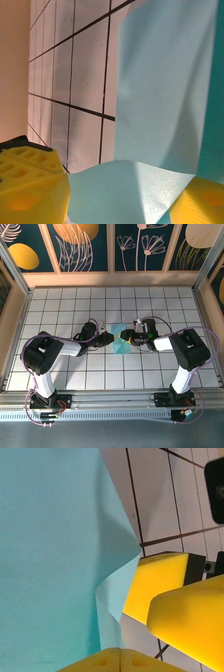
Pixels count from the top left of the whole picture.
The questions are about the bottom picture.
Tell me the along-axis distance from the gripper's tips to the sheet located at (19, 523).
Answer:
Approx. 5.9 cm.
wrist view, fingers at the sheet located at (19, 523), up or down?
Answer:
Up in the wrist-cam view.
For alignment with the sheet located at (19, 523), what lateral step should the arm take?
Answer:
4.8 cm left or so.
